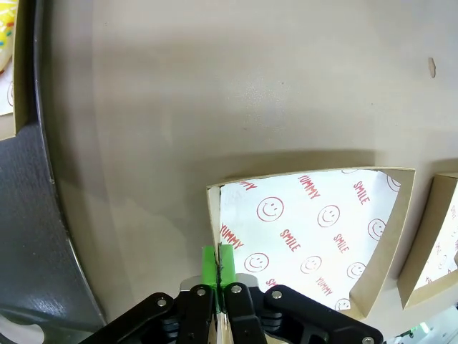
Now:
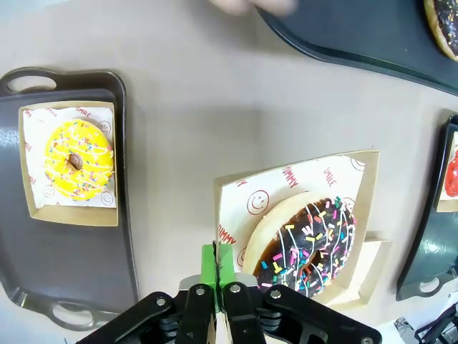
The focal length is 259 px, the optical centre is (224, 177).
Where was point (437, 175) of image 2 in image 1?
out of view
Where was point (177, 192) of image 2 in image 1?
[162, 56]
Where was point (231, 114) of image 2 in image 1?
out of view
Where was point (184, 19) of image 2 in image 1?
out of view
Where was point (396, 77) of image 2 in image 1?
out of view
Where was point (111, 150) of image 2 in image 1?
out of view
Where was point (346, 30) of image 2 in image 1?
out of view
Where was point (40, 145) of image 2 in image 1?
out of view
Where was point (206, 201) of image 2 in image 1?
[229, 75]
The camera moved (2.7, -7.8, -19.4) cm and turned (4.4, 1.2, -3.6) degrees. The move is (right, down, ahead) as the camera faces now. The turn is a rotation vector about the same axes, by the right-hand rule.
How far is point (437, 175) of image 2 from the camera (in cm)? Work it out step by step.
Same point in image 1: out of view, so can't triangulate
Depth ≈ 33.9 cm
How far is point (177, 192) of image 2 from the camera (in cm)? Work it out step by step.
Same point in image 1: (162, 56)
Lens distortion: too large to triangulate
Depth ≈ 32.7 cm
